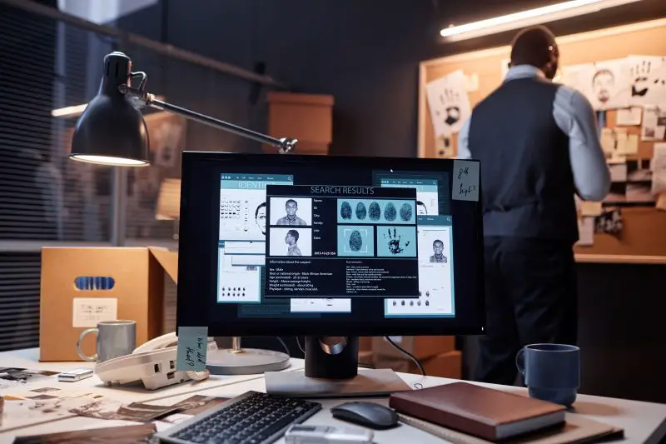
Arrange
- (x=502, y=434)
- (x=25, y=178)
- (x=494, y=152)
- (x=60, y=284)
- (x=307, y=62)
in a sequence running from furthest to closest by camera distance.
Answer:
(x=307, y=62), (x=25, y=178), (x=494, y=152), (x=60, y=284), (x=502, y=434)

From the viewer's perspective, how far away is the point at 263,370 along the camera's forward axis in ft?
4.16

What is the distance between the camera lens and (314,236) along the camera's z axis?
1.10 metres

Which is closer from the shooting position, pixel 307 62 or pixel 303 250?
pixel 303 250

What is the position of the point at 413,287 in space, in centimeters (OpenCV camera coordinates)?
(15, 12, 111)

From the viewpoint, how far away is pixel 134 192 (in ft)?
9.57

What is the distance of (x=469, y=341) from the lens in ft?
9.81

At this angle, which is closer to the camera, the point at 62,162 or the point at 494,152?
the point at 494,152

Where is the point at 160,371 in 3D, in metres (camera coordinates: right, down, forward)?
(-0.32, 0.28, 1.12)

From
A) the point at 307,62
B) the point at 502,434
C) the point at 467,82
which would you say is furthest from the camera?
the point at 307,62

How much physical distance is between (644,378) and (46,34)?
9.72ft

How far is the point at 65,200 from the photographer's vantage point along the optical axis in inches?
105

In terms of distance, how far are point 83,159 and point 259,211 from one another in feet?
1.60

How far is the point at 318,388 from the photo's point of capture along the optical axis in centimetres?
106

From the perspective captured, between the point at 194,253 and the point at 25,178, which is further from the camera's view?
the point at 25,178

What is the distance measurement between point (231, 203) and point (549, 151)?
130 cm

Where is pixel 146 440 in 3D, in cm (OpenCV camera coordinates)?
(-25, 29, 81)

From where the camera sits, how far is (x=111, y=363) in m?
1.11

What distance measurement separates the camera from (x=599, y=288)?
2662mm

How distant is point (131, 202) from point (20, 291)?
0.62m

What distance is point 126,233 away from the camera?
2.73 metres

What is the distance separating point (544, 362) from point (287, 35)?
3221 millimetres

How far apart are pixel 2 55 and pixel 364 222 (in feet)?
6.84
